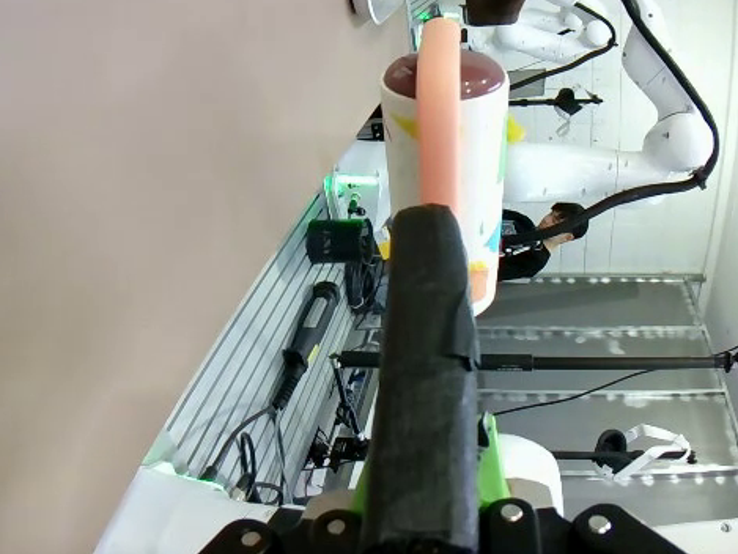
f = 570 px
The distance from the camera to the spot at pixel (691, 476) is 301 cm.
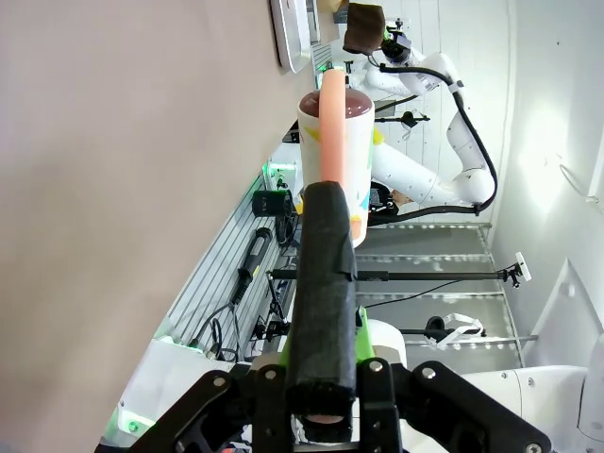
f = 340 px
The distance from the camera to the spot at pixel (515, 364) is 291 cm.
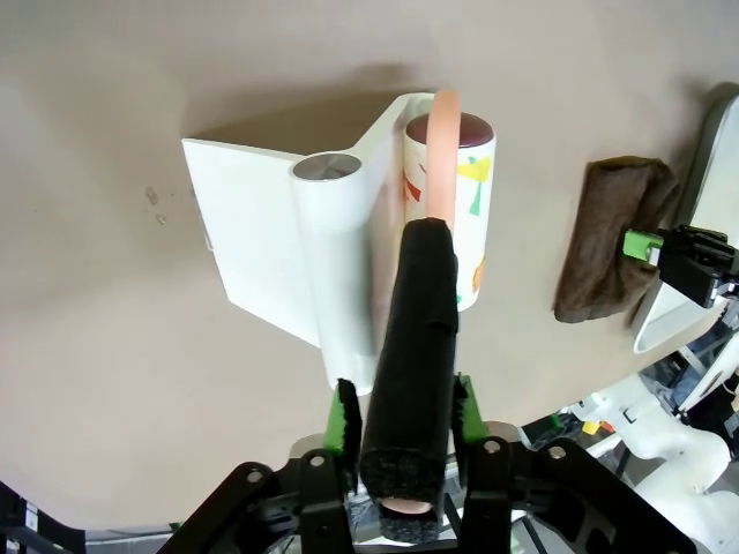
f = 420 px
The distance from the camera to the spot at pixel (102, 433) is 29 cm.
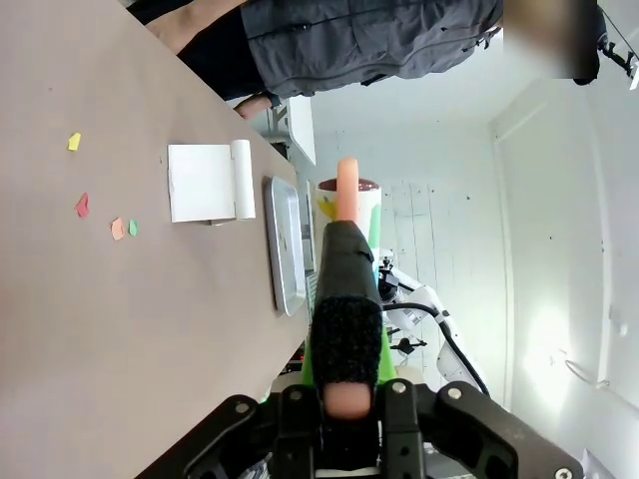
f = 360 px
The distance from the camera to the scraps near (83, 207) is 27 cm.
